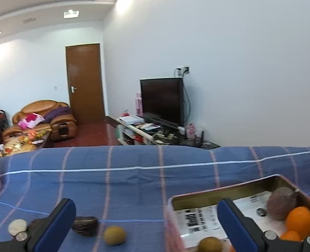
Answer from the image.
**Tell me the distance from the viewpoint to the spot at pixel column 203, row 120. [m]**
1.475

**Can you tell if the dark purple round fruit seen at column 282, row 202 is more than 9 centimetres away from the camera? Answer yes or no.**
Yes

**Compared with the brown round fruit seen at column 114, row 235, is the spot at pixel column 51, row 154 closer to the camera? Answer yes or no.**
No

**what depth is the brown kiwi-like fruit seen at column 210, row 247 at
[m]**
0.138

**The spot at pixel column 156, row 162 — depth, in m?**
0.276

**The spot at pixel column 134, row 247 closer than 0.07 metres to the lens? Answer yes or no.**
No

